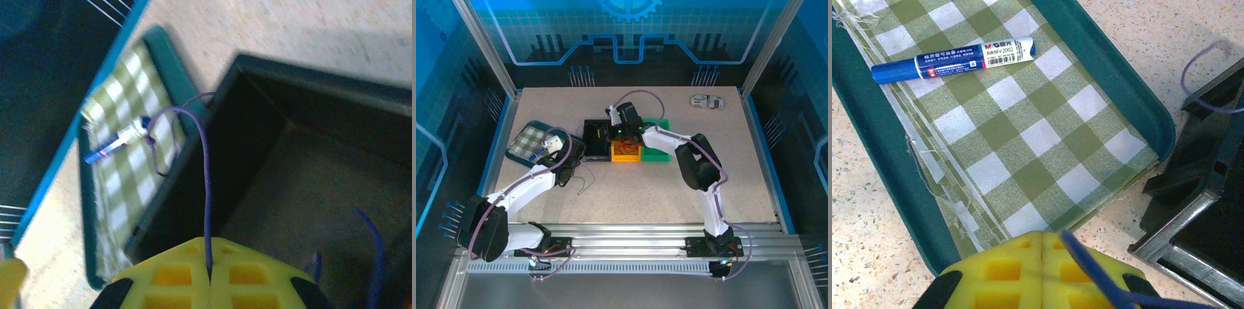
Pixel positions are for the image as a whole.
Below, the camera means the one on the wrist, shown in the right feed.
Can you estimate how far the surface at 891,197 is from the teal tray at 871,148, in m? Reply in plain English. Taking depth into account, the teal tray at 871,148 and the surface at 891,197 are 0.040m apart.
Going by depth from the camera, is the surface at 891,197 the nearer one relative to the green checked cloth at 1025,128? Yep.
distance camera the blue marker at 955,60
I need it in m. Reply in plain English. Seen from the camera, the blue marker at 955,60 lies at a depth of 0.196m.
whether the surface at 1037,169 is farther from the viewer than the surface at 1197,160 Yep.
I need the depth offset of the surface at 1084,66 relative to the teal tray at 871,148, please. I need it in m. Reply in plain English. Seen from the camera, the surface at 1084,66 lies further off than the teal tray at 871,148 by about 0.050m.
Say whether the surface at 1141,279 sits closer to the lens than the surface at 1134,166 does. Yep.
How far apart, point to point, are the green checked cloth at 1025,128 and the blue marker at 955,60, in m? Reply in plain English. Between the green checked cloth at 1025,128 and the blue marker at 955,60, the distance is 0.077m.
